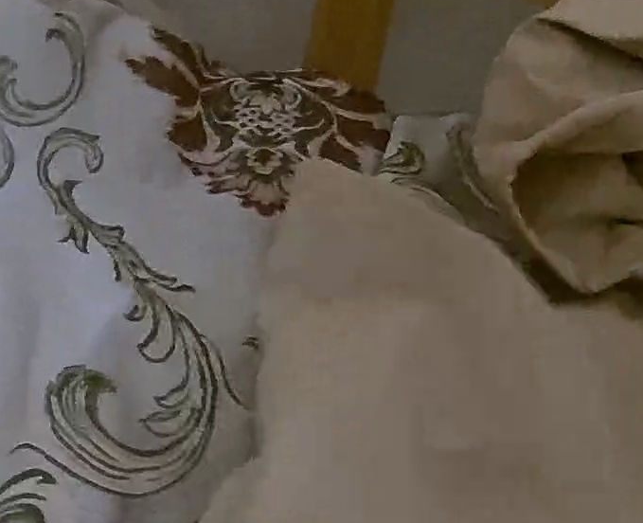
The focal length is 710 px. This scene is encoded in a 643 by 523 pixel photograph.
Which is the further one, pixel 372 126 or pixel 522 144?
pixel 372 126

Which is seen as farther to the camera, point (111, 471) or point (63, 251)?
point (63, 251)

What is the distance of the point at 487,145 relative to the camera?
30.7 cm

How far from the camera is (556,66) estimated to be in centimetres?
30.3

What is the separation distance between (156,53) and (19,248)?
159 millimetres

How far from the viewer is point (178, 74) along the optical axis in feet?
1.205

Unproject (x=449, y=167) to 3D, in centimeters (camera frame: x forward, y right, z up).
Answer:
(38.4, 7.1, 5.3)

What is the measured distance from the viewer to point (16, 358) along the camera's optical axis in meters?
0.221

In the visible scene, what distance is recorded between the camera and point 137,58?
35.6 centimetres

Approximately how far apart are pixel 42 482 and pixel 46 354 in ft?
0.161

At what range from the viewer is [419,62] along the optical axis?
17.92 inches

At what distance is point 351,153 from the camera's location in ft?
1.245

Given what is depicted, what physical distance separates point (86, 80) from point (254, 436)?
7.83 inches

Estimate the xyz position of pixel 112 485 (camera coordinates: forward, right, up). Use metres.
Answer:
(0.202, -0.064, -0.069)

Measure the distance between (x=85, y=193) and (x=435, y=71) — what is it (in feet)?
0.865

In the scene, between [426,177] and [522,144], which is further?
[426,177]

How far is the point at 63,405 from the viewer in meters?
0.216
